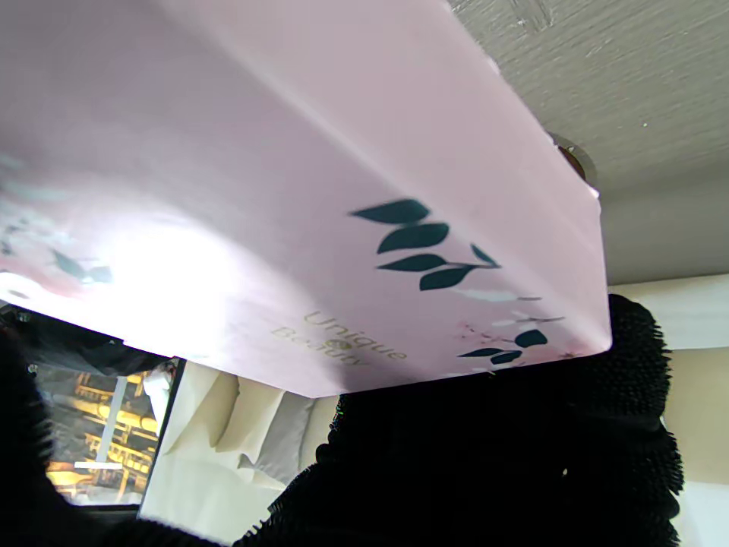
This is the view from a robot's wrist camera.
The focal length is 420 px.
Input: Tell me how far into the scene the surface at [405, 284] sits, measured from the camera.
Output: 6.8 centimeters
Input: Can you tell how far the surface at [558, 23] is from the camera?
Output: 16.0 centimeters
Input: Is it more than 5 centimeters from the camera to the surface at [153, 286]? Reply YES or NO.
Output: YES
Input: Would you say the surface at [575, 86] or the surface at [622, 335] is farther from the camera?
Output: the surface at [575, 86]
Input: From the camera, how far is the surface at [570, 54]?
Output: 17.1 centimeters
